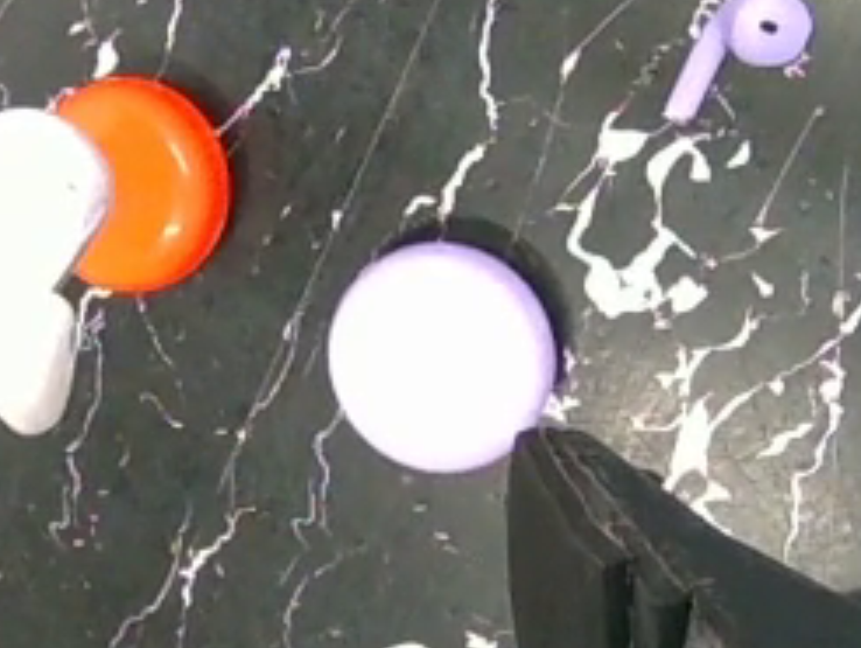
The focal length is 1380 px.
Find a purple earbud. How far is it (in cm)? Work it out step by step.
Location: (768, 22)
Edges: (679, 76), (803, 4)
Apparent span = sqrt((803 - 679)^2 + (76 - 4)^2) = 143 px
Physical span ≈ 2.7 cm
Distance from the camera = focal length * physical span / apparent span = 1380 * 2.7 / 143 = 26.1 cm
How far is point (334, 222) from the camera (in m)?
0.32
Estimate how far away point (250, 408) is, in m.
0.33
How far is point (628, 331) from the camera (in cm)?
29.2
